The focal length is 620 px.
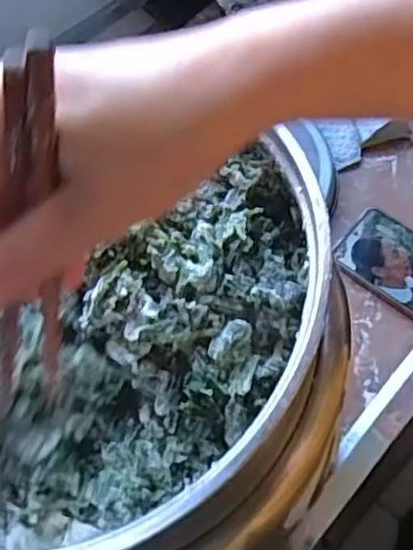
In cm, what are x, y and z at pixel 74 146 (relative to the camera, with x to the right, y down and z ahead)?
(-3.9, -3.9, 18.5)

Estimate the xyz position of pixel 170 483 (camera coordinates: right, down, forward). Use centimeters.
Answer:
(-1.4, 8.9, 29.8)

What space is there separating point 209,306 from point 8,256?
121 mm

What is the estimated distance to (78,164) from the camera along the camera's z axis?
0.620ft

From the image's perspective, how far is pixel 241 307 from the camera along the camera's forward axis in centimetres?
30.8

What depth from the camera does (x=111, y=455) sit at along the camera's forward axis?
0.992 ft

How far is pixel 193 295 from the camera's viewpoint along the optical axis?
1.004 feet

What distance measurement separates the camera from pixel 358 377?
55.0 cm

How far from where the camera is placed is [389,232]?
60.2 cm

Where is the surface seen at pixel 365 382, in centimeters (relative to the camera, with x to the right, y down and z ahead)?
(13.8, 8.8, 54.8)

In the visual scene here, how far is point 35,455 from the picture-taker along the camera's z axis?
1.049ft

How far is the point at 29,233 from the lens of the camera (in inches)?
7.96

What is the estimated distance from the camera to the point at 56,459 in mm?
319

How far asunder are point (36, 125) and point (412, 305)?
1.508ft
